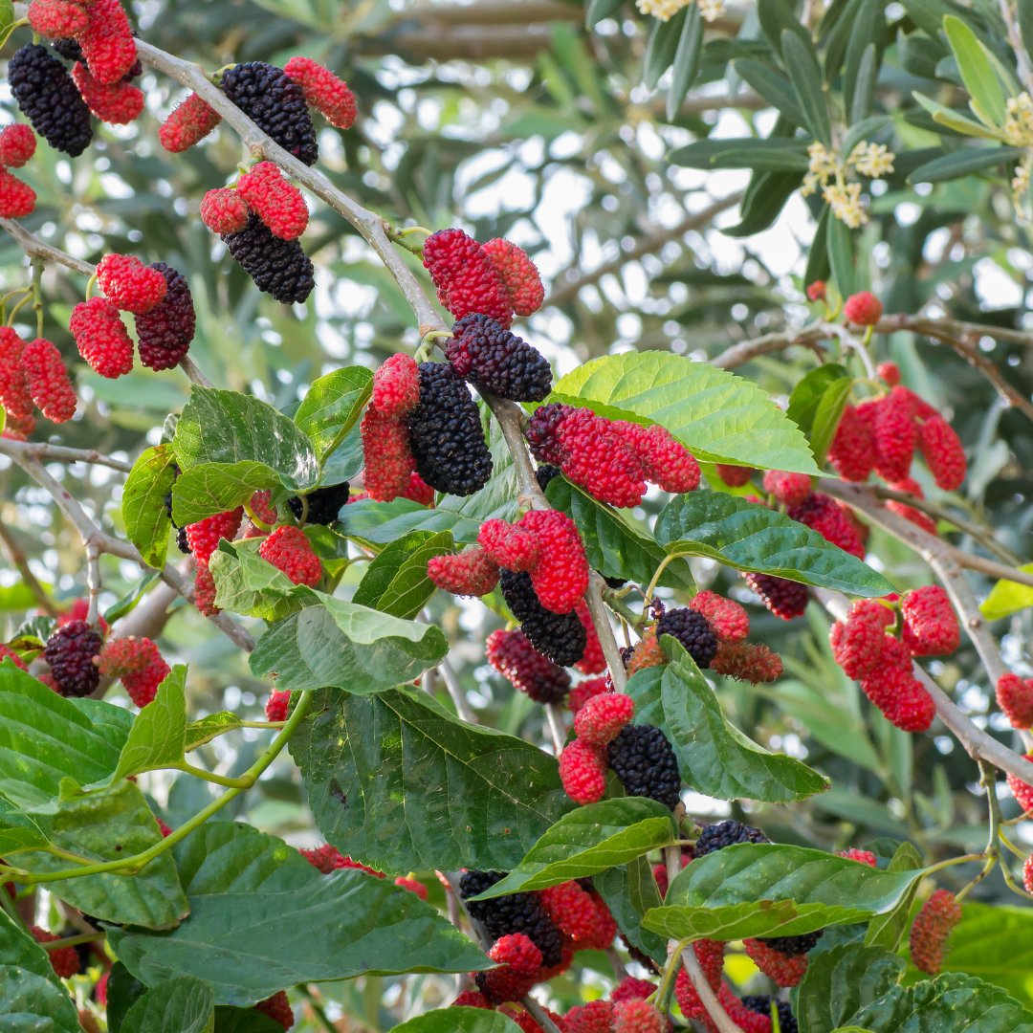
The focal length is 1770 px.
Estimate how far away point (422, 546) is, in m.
0.321
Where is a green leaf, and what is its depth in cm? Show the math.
Location: (288, 924)
Edges: (108, 930), (468, 939)
Size in pixels = sqrt((468 - 108)^2 + (939 - 930)^2) = 360 px
Real size ≈ 6.6 cm
Depth = focal length * real size / size in pixels = 1770 * 6.6 / 360 = 32.5 cm
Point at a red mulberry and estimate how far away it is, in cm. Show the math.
Location: (466, 276)
Edges: (430, 233), (507, 326)
Size in pixels = sqrt((507 - 430)^2 + (326 - 233)^2) = 121 px
Real size ≈ 2.3 cm
Depth = focal length * real size / size in pixels = 1770 * 2.3 / 121 = 33.6 cm
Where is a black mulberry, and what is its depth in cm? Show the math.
Location: (449, 433)
Edges: (431, 362), (462, 494)
Size in pixels = sqrt((462 - 431)^2 + (494 - 362)^2) = 136 px
Real size ≈ 2.5 cm
Depth = focal length * real size / size in pixels = 1770 * 2.5 / 136 = 32.5 cm
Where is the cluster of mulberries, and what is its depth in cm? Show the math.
Location: (609, 453)
Edges: (527, 428), (698, 480)
Size in pixels = sqrt((698 - 527)^2 + (480 - 428)^2) = 179 px
Real size ≈ 3.3 cm
Depth = focal length * real size / size in pixels = 1770 * 3.3 / 179 = 32.6 cm
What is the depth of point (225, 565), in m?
0.319
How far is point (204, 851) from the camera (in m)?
0.343
